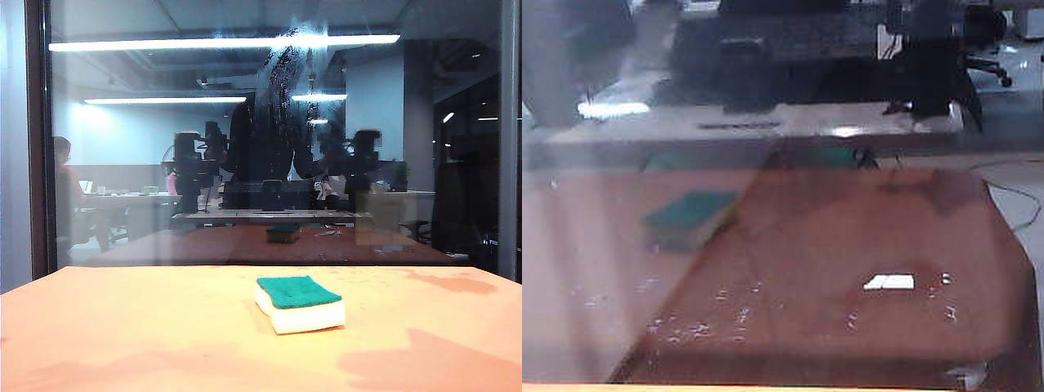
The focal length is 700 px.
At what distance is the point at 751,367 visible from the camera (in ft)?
1.81

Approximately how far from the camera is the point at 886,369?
20.90 inches

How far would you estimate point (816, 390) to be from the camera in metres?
0.49

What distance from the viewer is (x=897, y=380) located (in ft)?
1.71
